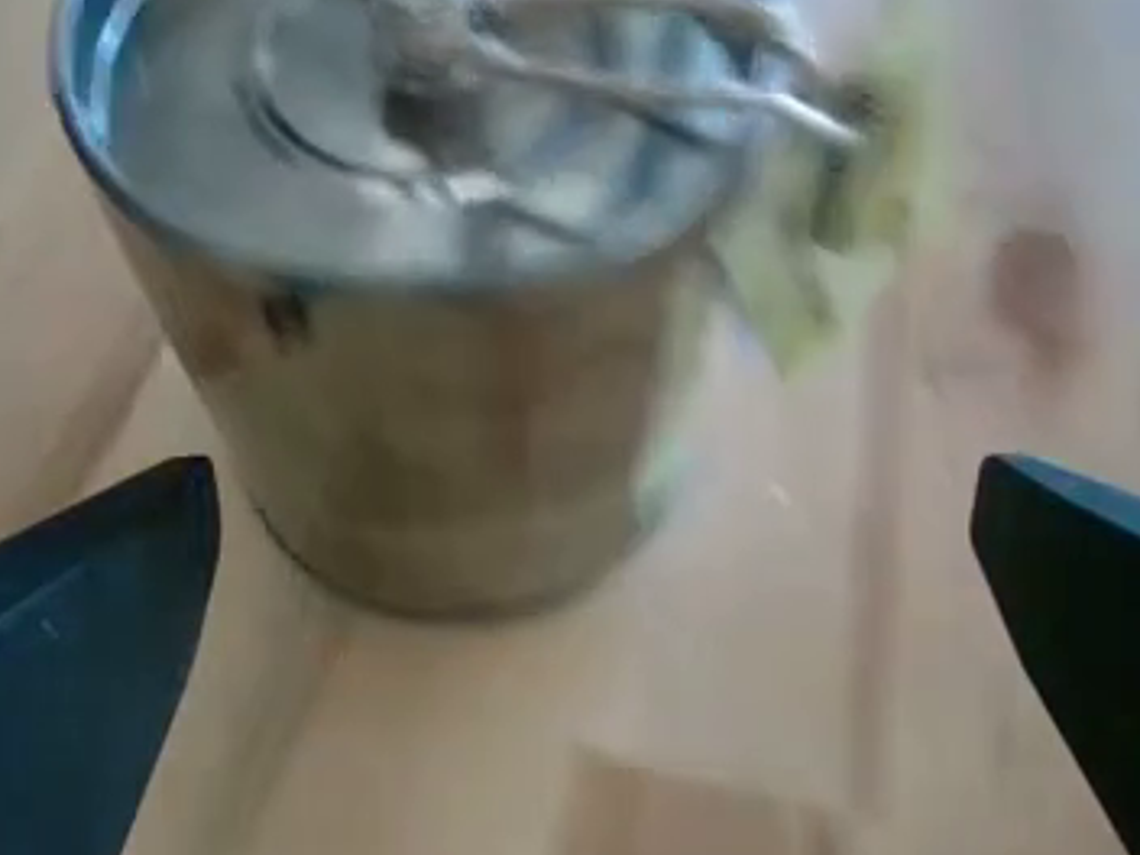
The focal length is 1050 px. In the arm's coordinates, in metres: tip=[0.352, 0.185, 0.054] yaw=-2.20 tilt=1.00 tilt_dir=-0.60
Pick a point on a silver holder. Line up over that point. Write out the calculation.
Silver holder: pixel (435, 218)
Spot straight below the gripper: (609, 677)
Error right in the picture ≈ -0.018 m
Error up in the picture ≈ 0.016 m
Picture right, in the arm's axes = (cos(yaw), sin(yaw)) = (cos(-2.20), sin(-2.20)) = (-0.589, -0.808)
Picture up, in the arm's axes = (-sin(yaw), cos(yaw)) = (0.808, -0.589)
Move = error right × picture right + error up × picture up = -0.018 × (-0.589, -0.808) + 0.016 × (0.808, -0.589) = (0.024, 0.005) m
Goal = tip + move = (0.352, 0.185) + (0.024, 0.005) = (0.376, 0.190) m
Distance to move = √(0.024² + 0.005²) = 0.025 m
Lined up to begin with (within 0.02 m)? 0.025 ≥ 0.02, so no
